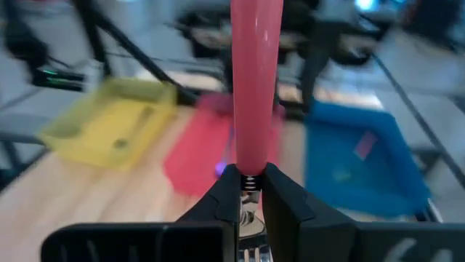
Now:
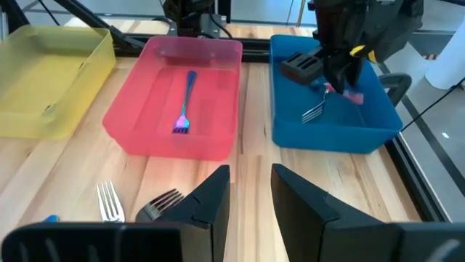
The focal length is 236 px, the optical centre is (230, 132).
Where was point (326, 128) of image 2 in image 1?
[354, 192]
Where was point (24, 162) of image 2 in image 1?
[96, 186]
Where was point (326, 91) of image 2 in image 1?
[358, 157]
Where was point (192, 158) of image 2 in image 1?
hidden
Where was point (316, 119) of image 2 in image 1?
[346, 181]
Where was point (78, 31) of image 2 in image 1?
[148, 84]
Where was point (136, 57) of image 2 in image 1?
[192, 107]
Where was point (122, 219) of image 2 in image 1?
hidden
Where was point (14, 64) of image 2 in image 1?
[100, 106]
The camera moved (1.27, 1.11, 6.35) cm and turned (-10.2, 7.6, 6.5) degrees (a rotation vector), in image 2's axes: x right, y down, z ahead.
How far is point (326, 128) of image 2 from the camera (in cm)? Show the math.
Same point in image 1: (354, 192)
Lens distortion: small
With the camera's turn undone = (354, 192) rotated by (10.2, -7.6, -6.5) degrees = (317, 135)
Parallax in x = 317 − 326 = -9 px, too small to triangulate
Estimated depth ≈ 33.5 cm
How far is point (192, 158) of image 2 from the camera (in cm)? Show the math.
Same point in image 1: hidden, so can't triangulate
Estimated depth ≈ 36.1 cm
